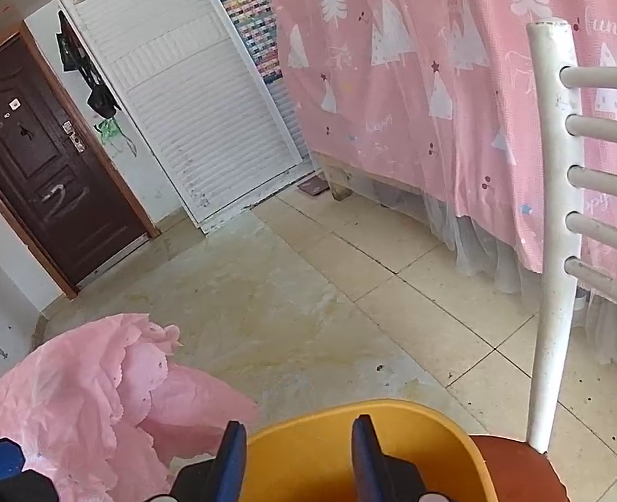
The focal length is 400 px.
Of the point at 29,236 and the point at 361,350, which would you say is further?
the point at 29,236

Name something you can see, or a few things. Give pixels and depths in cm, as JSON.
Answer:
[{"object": "red chair seat", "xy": [526, 475], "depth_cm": 33.2}]

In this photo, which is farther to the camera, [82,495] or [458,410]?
[458,410]

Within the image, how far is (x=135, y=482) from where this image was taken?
0.236 m

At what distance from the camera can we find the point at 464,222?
1.125 metres

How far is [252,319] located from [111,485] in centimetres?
132.6

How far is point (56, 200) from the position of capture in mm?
2475

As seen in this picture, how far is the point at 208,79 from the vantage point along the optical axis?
2106 millimetres

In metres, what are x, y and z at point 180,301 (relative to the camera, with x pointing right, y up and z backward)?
(-0.630, -0.237, -1.868)

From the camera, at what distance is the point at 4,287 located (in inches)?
88.54

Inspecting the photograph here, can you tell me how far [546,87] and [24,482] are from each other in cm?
32.4

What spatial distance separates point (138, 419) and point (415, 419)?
25.3 cm

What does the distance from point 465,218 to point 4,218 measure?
290.8 cm

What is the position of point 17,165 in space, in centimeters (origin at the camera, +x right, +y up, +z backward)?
(-206.3, 74.7, -226.2)

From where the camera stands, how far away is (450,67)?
0.957 metres

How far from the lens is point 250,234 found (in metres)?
2.154

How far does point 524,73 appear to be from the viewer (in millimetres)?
752

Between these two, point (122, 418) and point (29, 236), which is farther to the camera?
point (29, 236)
